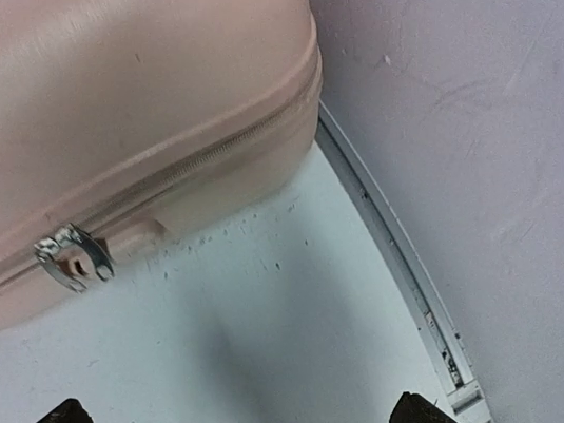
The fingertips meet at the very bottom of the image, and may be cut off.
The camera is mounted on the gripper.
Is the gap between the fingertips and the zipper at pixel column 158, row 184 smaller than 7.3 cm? No
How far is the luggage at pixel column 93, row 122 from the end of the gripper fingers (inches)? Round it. 5 in from the fingertips.
